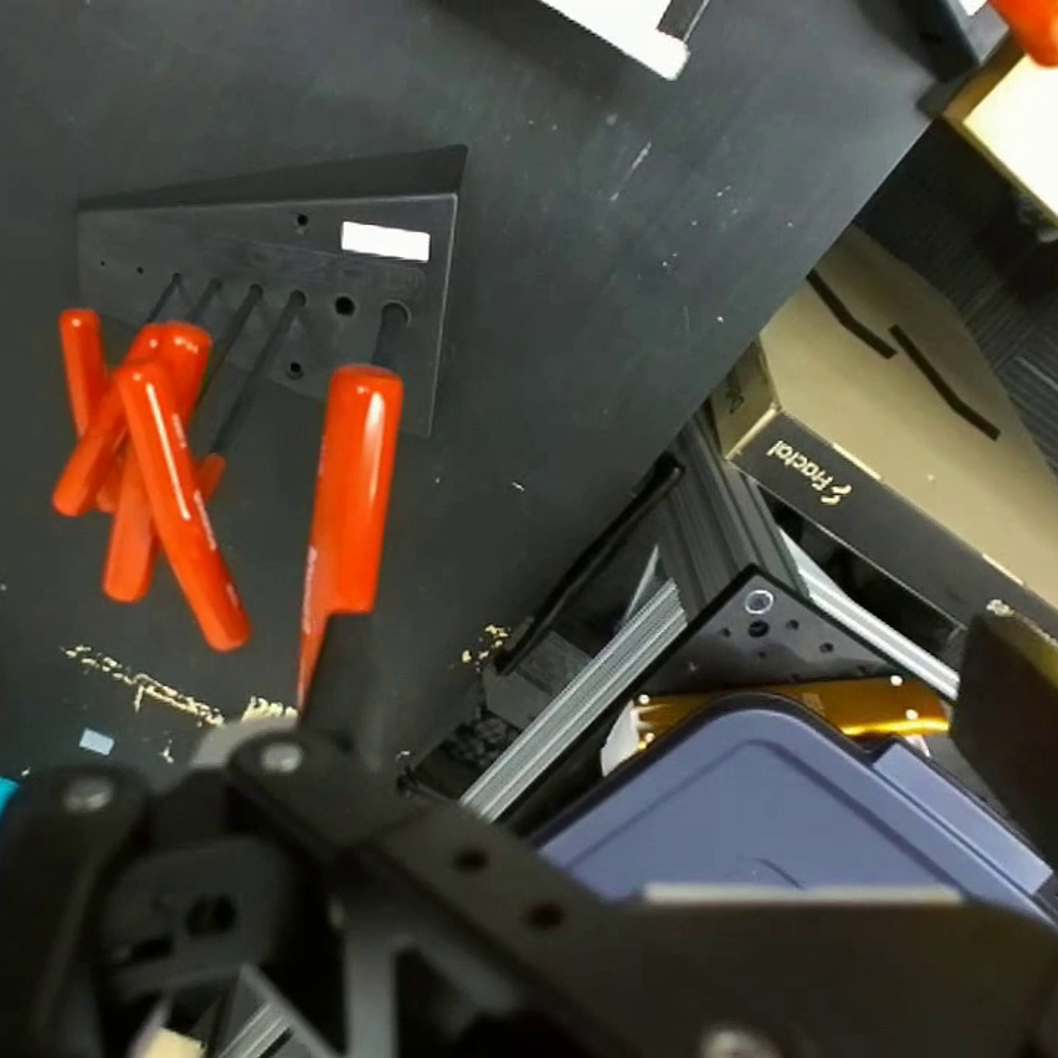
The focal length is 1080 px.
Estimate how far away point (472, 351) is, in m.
0.585
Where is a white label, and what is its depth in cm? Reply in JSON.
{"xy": [378, 240], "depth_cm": 52.3}
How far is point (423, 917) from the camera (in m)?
0.086
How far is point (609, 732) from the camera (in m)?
0.603
